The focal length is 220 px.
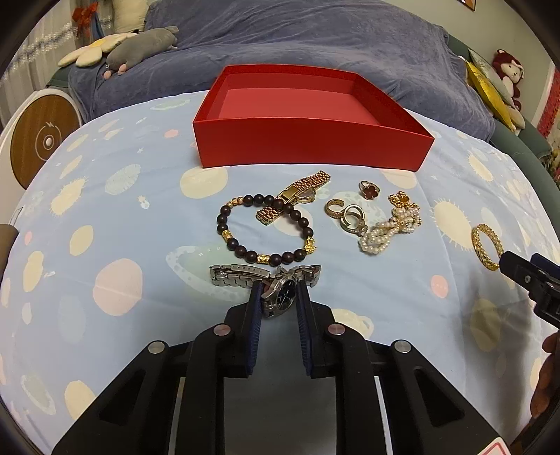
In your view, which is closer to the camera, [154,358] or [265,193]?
[154,358]

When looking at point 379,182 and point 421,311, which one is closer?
point 421,311

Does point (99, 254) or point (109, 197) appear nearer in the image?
point (99, 254)

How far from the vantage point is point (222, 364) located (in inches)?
2.48

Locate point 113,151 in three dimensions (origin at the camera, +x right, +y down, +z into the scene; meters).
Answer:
(-0.230, -0.116, 0.213)

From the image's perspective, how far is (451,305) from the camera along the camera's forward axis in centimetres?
12.4

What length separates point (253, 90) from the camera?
0.31 metres

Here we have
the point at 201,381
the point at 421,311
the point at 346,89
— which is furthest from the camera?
the point at 346,89

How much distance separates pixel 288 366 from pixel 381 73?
0.96 metres

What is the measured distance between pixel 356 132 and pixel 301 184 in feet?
0.23

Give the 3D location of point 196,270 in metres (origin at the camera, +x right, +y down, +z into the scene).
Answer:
(-0.055, 0.023, 0.133)

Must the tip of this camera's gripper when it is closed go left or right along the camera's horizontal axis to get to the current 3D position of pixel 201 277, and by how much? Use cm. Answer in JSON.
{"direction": "left", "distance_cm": 5.0}

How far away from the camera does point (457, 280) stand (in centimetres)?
13.6

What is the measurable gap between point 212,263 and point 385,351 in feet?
0.37

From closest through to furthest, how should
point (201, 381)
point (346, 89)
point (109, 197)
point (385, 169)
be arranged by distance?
point (201, 381), point (109, 197), point (385, 169), point (346, 89)

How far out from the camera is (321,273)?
137 millimetres

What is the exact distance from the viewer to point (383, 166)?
20.6cm

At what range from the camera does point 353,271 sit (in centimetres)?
13.9

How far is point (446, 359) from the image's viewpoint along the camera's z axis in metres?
0.10

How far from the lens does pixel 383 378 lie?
0.203 feet

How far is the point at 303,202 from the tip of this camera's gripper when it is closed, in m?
0.07

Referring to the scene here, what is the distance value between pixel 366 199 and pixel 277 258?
0.10 meters

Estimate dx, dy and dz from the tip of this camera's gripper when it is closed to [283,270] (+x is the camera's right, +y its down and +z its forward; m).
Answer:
(0.002, -0.014, 0.000)

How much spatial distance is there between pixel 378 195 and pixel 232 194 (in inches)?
5.08

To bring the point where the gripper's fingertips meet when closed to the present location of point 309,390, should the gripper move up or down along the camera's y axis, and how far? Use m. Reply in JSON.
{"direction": "down", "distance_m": 0.049}

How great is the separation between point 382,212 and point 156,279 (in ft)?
0.60

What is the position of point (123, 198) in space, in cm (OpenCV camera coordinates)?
(-15.1, -3.6, 16.6)
